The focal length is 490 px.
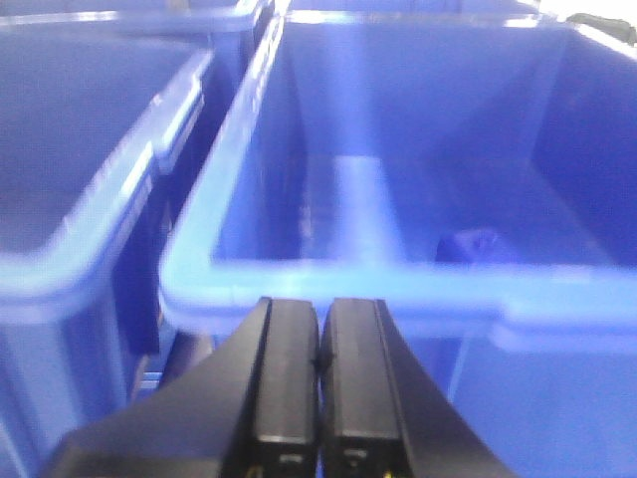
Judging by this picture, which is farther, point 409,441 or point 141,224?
point 141,224

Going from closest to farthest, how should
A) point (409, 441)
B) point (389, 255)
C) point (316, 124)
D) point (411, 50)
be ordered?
point (409, 441), point (389, 255), point (411, 50), point (316, 124)

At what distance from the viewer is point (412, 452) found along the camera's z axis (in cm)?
6.5

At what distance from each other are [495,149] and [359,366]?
1.957 feet

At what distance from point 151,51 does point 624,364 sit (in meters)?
0.440

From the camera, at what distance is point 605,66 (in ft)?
1.590

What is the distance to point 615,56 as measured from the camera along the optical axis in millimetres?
469

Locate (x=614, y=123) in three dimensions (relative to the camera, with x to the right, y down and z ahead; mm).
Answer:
(290, -88, 467)

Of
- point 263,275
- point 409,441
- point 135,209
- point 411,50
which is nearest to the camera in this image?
point 409,441

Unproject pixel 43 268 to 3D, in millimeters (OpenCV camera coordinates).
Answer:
(-98, 19, 184)

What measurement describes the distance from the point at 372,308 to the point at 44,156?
50.0cm

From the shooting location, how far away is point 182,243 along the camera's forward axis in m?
0.191

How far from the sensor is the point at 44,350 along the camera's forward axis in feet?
0.643

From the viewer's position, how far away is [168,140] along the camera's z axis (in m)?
0.290

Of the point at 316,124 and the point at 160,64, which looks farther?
the point at 316,124

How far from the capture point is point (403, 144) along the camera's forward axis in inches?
24.86

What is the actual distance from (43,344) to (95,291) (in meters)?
0.029

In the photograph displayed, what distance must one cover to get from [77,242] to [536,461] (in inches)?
9.05

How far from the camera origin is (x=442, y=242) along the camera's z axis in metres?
0.359

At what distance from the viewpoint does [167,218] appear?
0.306m

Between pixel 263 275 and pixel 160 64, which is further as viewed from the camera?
pixel 160 64

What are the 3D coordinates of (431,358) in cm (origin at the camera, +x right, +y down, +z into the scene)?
(4.7, 5.4, 18.9)

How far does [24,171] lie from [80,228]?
38.2 cm
